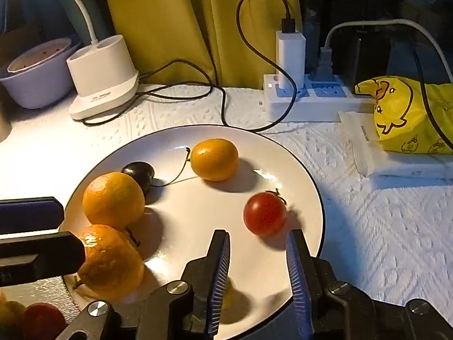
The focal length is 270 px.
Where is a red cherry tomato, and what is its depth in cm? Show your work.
Location: (264, 211)
Opposite edges: (264, 192), (264, 236)
Span in the image = 236 − 192 = 44 px
Actual span ≈ 2.7 cm
Distance = focal length × actual span / span in the image = 270 × 2.7 / 44 = 16.6 cm
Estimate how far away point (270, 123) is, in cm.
27.6
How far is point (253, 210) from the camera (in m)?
0.156
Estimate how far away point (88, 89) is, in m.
0.305
